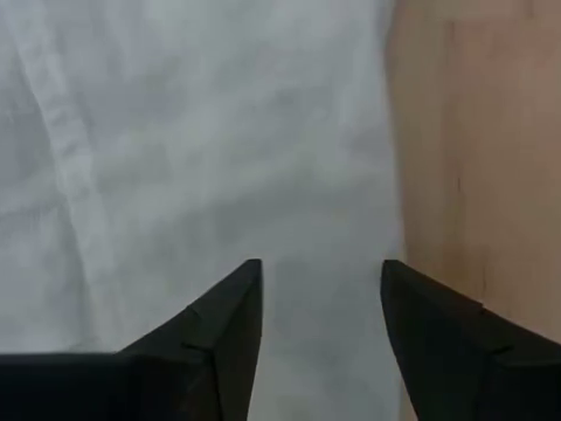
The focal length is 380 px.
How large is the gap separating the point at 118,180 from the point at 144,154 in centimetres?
1.2

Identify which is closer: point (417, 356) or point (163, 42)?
point (417, 356)

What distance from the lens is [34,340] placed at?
123 millimetres

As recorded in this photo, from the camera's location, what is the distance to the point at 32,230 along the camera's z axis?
0.123 m

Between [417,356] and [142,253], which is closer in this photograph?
[417,356]

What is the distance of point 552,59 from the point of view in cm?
11.2

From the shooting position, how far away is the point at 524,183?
0.114 m

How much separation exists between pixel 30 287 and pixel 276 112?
3.76 inches

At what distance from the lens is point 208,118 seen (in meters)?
0.116

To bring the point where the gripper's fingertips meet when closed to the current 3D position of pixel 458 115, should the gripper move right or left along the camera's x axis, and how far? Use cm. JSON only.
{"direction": "right", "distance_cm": 4.0}

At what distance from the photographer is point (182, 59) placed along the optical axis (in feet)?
0.385

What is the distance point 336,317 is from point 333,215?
32 millimetres

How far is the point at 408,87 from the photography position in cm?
11.4

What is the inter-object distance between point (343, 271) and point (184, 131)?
0.214ft

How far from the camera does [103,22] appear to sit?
12.3cm

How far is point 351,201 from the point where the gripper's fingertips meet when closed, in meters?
0.025

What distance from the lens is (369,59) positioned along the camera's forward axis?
0.113m

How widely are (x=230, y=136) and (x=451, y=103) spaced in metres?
0.068

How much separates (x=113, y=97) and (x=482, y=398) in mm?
124

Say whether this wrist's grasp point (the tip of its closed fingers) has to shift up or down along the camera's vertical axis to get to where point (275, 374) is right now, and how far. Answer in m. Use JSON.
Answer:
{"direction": "down", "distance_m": 0.032}

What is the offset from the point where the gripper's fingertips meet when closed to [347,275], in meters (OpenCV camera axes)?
(0.006, 0.000, 0.008)

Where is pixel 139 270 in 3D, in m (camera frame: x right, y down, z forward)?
(-0.044, 0.019, 0.119)

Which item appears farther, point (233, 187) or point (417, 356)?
point (233, 187)

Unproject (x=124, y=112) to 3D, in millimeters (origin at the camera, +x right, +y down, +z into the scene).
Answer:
(-49, -31, 121)

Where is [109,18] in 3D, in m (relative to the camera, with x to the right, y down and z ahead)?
(-0.054, -0.061, 0.122)
